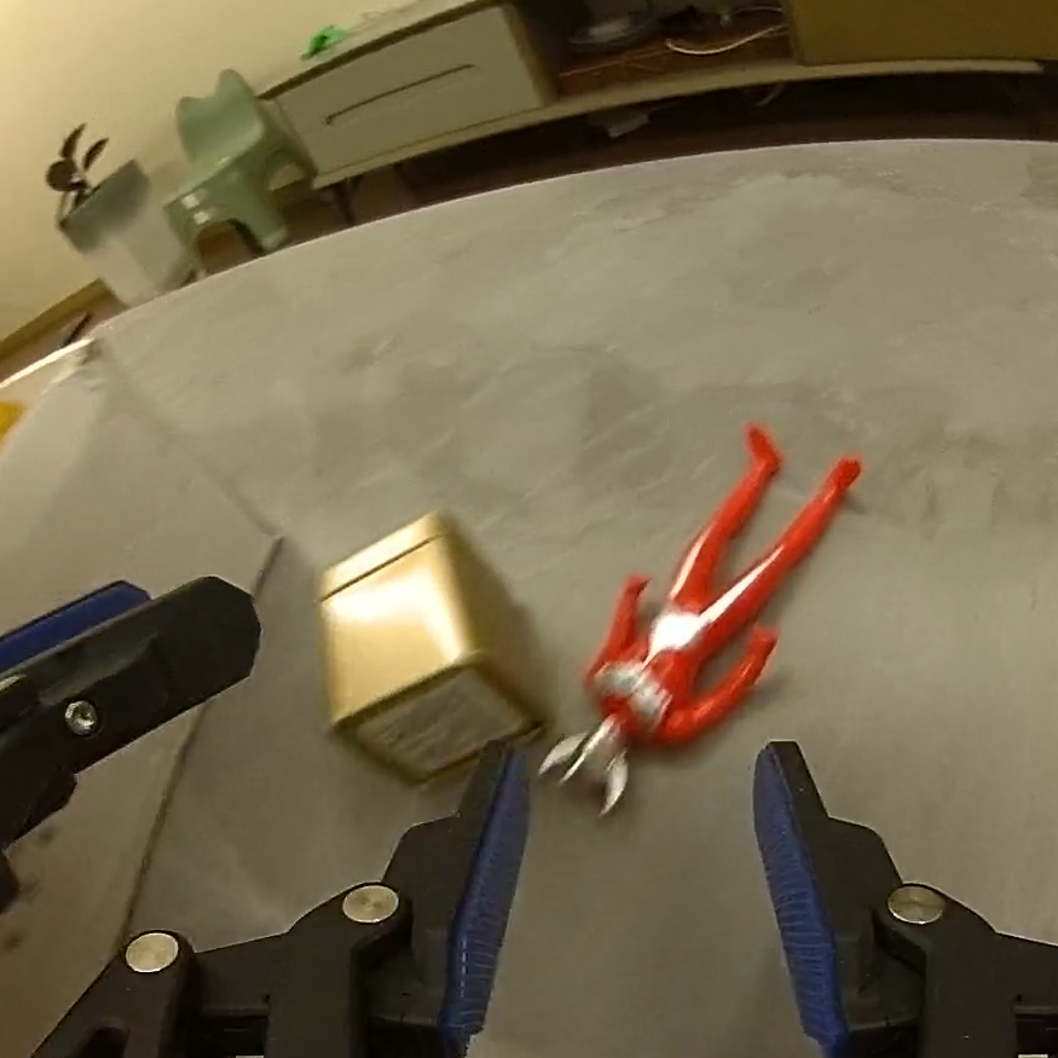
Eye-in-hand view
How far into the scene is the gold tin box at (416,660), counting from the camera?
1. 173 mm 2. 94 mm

1

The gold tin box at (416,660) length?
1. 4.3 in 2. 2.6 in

2

